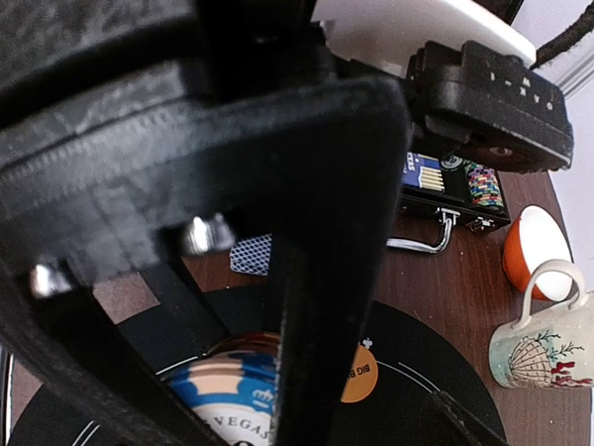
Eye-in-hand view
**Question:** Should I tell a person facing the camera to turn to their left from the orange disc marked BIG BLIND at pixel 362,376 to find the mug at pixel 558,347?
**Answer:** yes

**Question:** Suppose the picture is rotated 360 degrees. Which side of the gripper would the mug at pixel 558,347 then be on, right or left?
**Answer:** right

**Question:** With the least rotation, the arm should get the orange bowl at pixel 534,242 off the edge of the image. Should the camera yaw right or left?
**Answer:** left

